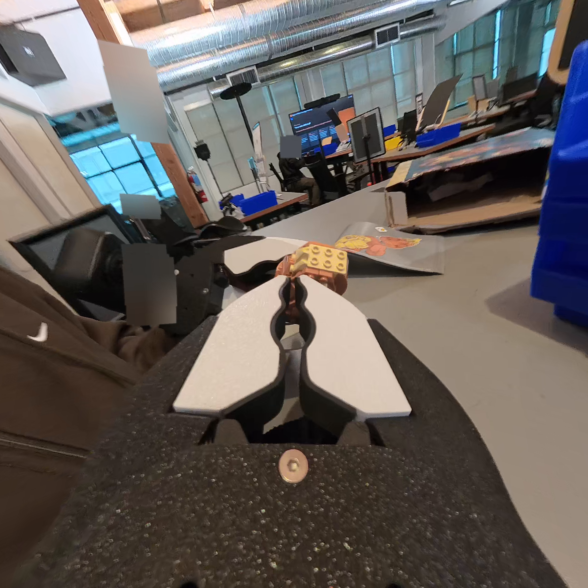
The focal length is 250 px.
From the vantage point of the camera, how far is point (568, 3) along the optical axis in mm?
377

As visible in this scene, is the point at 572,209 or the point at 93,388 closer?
the point at 572,209

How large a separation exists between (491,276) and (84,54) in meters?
4.97

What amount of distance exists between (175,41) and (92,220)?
4520 millimetres

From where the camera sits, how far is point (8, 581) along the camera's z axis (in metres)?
0.11

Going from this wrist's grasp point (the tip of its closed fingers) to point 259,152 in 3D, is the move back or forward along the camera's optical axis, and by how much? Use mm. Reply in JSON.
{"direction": "forward", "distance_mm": 2003}

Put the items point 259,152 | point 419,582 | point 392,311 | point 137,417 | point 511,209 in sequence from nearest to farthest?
point 419,582 < point 137,417 < point 392,311 < point 511,209 < point 259,152

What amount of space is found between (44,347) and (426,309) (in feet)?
1.16

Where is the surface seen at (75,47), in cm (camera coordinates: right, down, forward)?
(-268.7, -302.9, 303.0)

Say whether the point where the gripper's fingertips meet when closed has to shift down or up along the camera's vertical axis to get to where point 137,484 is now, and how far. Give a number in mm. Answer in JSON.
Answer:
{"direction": "down", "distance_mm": 44}

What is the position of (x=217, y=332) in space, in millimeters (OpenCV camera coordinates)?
(-27, 14, 88)

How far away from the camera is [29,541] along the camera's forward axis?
0.413 ft

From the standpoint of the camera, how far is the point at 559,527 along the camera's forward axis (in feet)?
0.36

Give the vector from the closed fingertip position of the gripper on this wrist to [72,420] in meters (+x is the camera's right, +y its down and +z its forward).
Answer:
(-0.162, 0.101, 0.036)

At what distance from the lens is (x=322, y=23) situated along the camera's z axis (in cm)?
430.4

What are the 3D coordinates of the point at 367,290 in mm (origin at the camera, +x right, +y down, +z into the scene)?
(97, -5, 326)

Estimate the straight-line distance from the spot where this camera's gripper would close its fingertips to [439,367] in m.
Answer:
0.14

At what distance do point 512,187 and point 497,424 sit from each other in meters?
0.51

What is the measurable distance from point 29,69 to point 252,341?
4.75m

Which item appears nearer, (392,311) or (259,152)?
(392,311)

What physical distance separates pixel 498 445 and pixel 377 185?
2.998ft

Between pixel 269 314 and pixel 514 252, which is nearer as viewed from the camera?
pixel 269 314

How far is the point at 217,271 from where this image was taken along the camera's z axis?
0.22 m

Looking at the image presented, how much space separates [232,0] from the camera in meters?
3.98

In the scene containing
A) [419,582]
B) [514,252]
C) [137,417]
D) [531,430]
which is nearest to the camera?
[419,582]

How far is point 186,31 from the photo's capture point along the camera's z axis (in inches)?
136.94

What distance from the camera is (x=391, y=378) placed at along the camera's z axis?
0.07 meters
